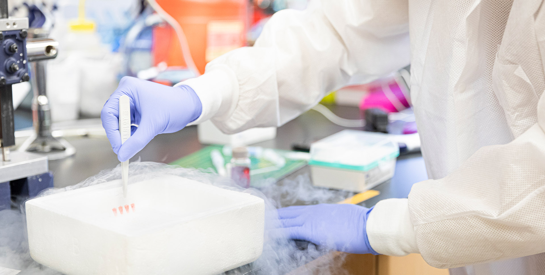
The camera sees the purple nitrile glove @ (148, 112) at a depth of 108cm.
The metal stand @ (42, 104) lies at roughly 142cm from the camera.
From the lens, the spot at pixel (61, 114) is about 167cm away.
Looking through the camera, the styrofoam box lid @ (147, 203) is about 105cm away.
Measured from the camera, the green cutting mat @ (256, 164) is 149cm away.
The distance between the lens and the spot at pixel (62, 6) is 172cm.
